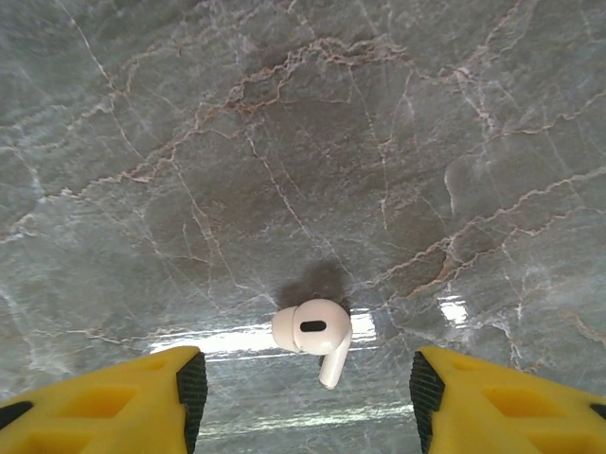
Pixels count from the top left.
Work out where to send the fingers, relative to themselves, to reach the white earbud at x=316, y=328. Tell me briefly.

0.2 cm right, 0.4 cm up and 0.8 cm forward from the fingertips.

